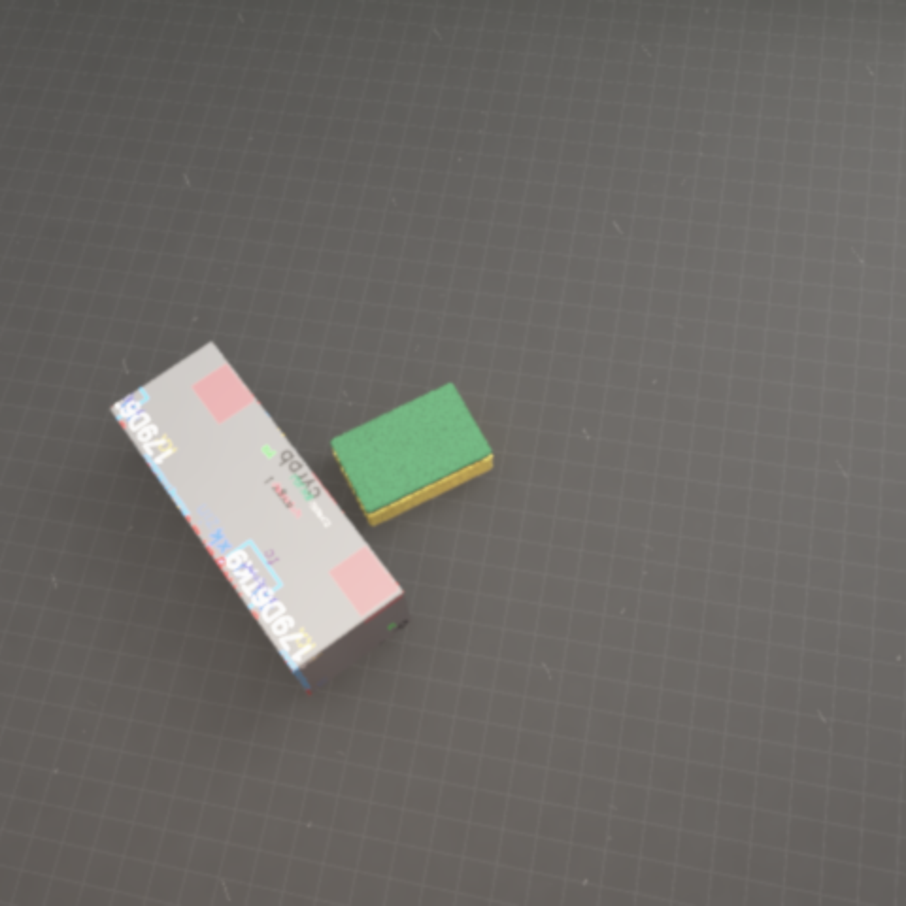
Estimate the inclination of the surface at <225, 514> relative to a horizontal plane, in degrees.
0 degrees
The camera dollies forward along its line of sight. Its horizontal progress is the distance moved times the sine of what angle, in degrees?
25 degrees
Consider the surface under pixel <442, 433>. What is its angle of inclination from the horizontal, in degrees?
0 degrees
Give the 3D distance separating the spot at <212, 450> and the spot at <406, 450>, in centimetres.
14.3 centimeters
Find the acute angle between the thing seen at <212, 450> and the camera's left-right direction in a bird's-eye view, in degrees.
53 degrees
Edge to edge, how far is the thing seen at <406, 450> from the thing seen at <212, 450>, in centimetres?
1.9 centimeters
